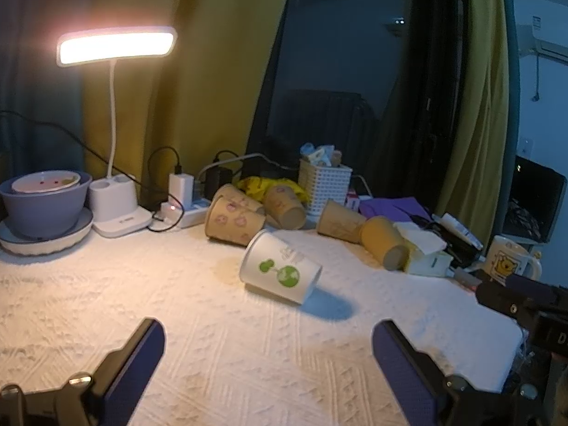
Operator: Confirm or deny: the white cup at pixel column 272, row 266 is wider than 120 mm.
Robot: Nope.
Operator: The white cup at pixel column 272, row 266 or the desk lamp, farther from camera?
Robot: desk lamp
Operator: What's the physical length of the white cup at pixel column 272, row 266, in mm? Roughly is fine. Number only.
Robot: 87
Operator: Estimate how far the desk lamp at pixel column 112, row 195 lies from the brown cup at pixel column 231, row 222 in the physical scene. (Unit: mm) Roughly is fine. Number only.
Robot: 211
